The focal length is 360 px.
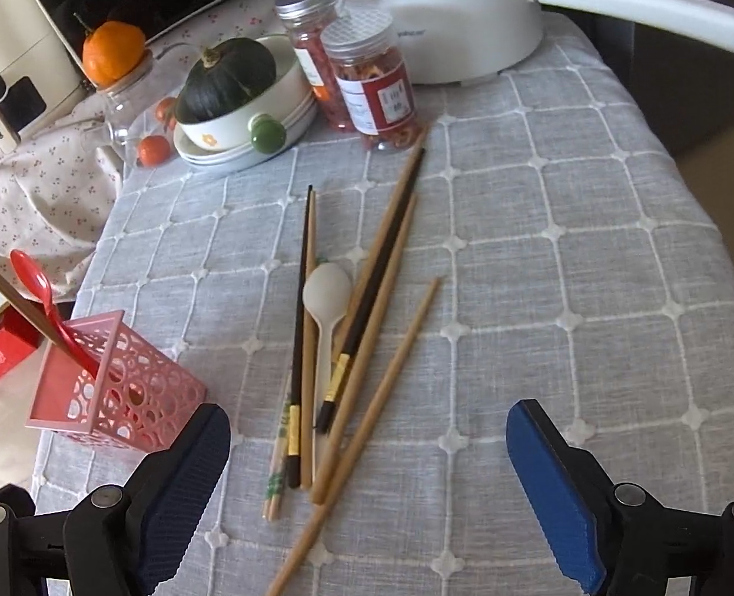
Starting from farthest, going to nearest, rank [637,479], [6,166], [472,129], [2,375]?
1. [2,375]
2. [6,166]
3. [472,129]
4. [637,479]

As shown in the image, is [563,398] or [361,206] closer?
[563,398]

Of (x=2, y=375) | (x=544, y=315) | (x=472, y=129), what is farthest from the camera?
(x=2, y=375)

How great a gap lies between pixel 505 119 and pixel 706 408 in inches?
11.36

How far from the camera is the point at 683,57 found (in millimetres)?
435

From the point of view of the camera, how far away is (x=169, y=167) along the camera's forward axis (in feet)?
1.567

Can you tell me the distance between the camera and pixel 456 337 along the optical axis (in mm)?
268

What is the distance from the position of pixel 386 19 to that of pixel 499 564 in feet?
1.216

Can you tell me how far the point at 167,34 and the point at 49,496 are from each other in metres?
0.604

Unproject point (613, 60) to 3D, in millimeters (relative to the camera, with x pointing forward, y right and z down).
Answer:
(440, 324, -310)

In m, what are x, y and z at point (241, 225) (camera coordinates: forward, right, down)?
(0.383, -0.116, -0.067)

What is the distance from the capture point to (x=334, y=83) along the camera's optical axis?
0.358 m

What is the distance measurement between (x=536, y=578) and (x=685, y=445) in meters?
0.109

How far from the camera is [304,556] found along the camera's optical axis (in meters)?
0.218

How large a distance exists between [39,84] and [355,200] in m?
0.585

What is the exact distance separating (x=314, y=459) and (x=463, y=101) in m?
0.341

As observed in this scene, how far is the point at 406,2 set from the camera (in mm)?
314

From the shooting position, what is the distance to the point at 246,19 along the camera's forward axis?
0.544 m

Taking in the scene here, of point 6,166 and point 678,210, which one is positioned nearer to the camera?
point 678,210

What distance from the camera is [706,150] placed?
0.616 metres

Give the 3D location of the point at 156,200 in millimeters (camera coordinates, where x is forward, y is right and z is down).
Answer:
(450, -243, -110)

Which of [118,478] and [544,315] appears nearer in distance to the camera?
[544,315]

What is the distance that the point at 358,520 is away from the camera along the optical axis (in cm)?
22.3
